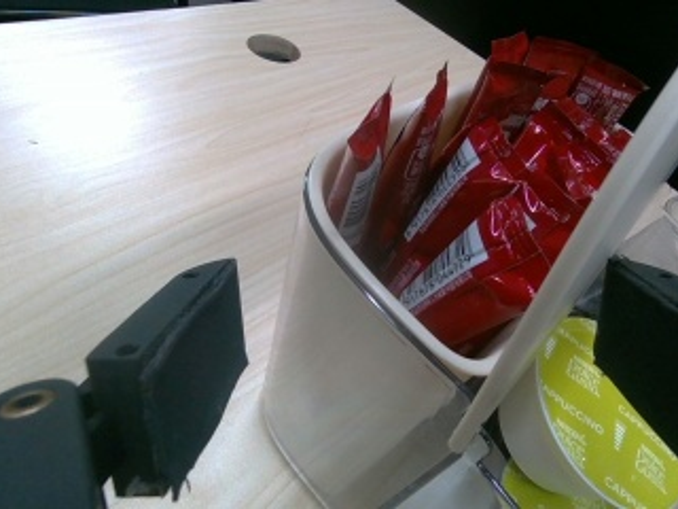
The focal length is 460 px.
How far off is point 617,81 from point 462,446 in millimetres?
158

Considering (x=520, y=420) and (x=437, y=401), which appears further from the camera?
(x=520, y=420)

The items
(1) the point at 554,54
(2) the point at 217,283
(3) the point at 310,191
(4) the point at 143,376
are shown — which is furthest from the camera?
(1) the point at 554,54

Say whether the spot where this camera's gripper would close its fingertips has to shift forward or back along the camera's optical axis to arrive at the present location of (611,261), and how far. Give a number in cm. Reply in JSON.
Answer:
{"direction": "back", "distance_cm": 3.7}

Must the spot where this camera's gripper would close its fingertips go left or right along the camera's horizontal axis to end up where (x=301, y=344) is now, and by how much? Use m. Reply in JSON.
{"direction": "left", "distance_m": 0.029}

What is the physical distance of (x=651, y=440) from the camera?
0.386 feet

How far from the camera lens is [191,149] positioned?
0.314m

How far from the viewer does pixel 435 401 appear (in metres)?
0.100

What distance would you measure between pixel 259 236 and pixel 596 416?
0.208 m

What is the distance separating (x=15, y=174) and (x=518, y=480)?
289 millimetres

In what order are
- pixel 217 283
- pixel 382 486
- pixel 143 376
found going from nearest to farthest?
pixel 143 376
pixel 217 283
pixel 382 486

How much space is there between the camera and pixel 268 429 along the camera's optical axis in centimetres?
20.7

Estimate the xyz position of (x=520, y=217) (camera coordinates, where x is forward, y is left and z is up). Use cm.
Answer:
(10.2, -4.1, 0.8)

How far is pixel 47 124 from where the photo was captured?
0.971ft

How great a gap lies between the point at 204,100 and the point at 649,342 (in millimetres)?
344

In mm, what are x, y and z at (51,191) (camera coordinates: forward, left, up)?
(264, 157, 35)

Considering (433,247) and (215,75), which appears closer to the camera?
(433,247)

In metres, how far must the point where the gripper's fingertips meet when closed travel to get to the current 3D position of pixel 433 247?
0.025

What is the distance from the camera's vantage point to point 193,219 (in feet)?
0.907

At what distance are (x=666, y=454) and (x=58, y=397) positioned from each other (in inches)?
5.58

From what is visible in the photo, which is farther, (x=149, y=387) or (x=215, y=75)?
(x=215, y=75)

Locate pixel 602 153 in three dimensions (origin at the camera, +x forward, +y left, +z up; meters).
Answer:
(0.145, -0.087, 0.033)

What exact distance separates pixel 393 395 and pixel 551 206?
0.064 m

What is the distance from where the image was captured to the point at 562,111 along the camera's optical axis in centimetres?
14.9

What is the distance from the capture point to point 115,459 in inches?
2.61

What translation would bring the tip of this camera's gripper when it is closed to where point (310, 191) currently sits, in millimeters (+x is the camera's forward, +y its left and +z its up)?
(2, 25, 23)

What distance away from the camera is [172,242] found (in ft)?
0.859
